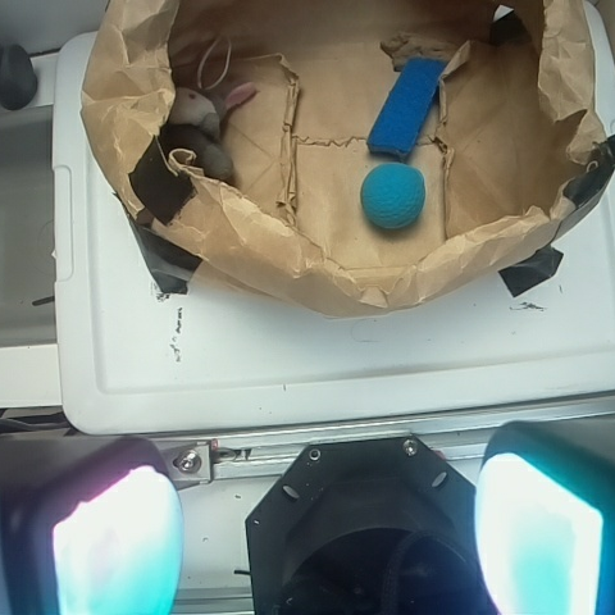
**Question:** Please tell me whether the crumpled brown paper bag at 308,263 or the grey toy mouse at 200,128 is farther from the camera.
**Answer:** The grey toy mouse.

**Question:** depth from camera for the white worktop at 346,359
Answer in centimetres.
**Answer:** Approximately 27.8 centimetres.

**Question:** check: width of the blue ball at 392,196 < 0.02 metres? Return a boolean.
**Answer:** False

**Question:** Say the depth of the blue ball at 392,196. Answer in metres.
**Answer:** Approximately 0.257 metres.

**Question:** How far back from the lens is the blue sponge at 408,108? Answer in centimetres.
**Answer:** Approximately 26.9 centimetres.

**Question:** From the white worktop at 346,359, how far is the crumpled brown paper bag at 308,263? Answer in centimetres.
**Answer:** Approximately 12.9 centimetres.

